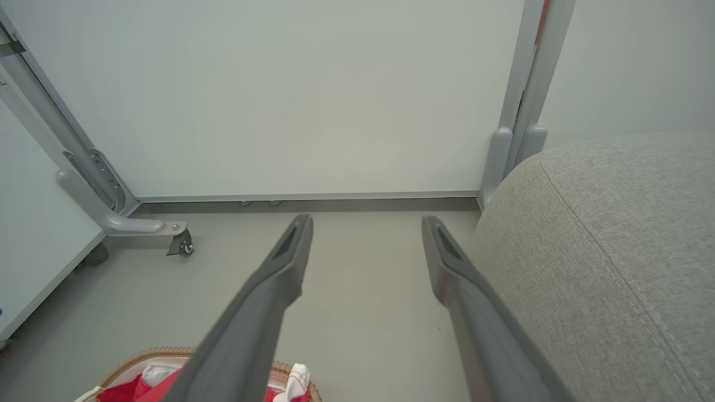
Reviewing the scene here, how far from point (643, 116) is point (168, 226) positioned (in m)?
1.039

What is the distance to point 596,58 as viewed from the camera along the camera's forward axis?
1.476ft

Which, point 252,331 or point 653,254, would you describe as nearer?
point 252,331

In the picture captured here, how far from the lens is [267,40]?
479 mm

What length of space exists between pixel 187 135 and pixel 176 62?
0.157 metres

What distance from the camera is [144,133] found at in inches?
24.47

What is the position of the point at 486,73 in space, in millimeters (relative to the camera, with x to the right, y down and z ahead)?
(231, -226, 483)

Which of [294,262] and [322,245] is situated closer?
[294,262]

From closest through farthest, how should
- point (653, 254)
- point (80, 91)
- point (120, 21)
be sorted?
point (653, 254) < point (120, 21) < point (80, 91)

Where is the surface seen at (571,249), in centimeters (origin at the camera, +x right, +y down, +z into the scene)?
(17.2, 4.0, 21.6)

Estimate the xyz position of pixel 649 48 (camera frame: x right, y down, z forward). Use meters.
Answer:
(0.489, -0.255, 0.428)

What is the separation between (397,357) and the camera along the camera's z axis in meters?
0.452

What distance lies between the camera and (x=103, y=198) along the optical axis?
0.697 m

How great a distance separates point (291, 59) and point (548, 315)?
1.717ft

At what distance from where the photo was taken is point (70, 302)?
60.0 cm

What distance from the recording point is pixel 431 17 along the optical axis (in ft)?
1.438

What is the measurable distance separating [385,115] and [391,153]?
0.086 m

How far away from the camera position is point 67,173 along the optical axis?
557 mm

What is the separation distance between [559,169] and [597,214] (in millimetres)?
71

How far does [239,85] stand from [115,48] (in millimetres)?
246

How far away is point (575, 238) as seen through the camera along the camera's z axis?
218mm

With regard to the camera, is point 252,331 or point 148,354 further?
point 148,354

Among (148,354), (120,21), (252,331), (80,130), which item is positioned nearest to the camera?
(252,331)
